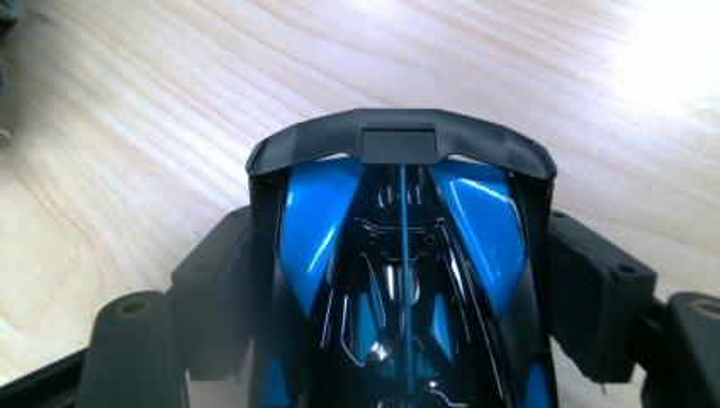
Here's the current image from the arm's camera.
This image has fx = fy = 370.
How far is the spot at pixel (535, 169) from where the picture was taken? Approx. 2.9 inches
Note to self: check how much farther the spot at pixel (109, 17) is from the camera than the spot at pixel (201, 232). Approx. 1.5 inches
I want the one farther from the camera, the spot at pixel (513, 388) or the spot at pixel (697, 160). The spot at pixel (697, 160)
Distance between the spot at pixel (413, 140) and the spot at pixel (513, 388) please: Approx. 2.1 inches
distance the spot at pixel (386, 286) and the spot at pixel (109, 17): Approx. 6.5 inches
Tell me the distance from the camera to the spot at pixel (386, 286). Approx. 3.0 inches
